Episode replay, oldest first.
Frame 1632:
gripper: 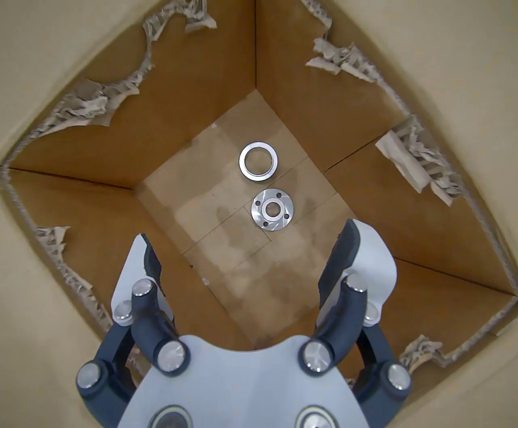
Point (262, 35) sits 181 millimeters from the camera.
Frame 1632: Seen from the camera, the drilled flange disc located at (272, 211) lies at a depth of 270 millimeters.
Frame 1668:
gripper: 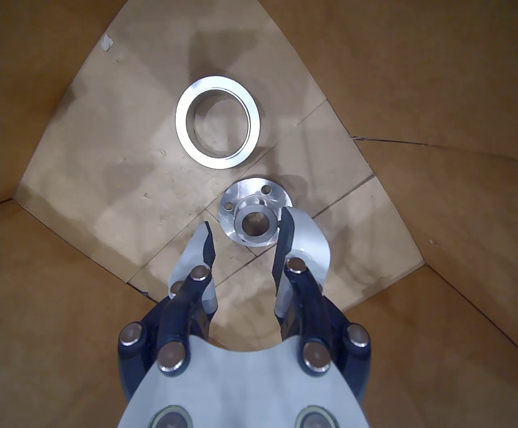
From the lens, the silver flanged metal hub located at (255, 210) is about 144 millimeters away.
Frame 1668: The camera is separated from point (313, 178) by 149 millimeters.
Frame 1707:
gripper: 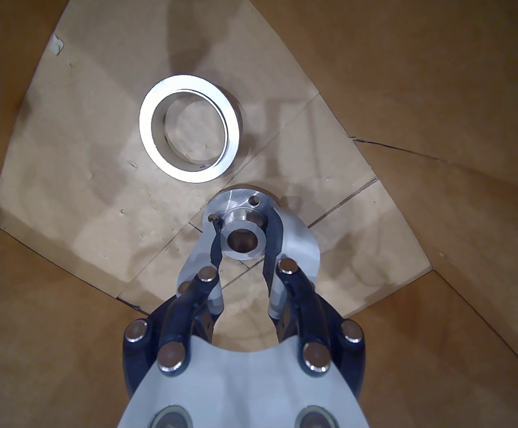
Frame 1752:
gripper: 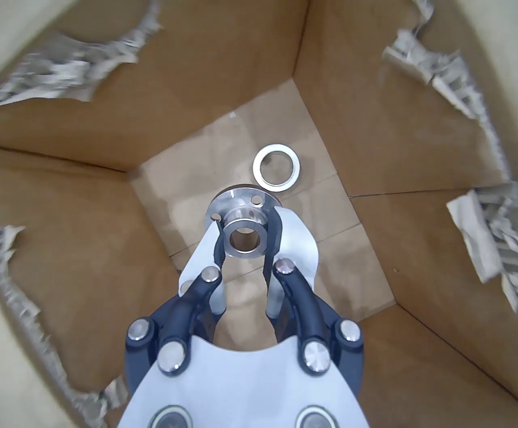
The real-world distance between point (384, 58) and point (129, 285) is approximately 240 millimeters.
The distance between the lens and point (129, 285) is 172 millimeters.
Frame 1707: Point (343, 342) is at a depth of 68 millimeters.
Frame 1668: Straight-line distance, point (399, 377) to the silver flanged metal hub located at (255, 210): 153 millimeters.
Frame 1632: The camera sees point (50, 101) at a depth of 120 millimeters.
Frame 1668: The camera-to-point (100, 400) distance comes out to 121 millimeters.
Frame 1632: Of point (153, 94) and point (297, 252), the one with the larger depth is point (297, 252).
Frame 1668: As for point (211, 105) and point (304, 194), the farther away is point (304, 194).
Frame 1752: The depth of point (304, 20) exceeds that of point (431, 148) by 41 millimeters.
